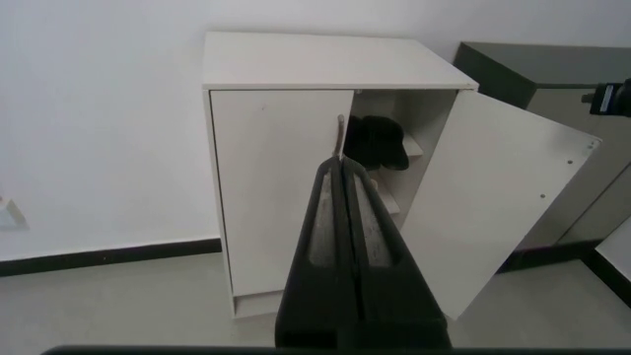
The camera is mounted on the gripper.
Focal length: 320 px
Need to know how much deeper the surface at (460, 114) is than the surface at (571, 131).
123 mm
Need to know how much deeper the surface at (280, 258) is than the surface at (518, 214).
164 mm
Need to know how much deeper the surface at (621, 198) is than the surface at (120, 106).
328 mm
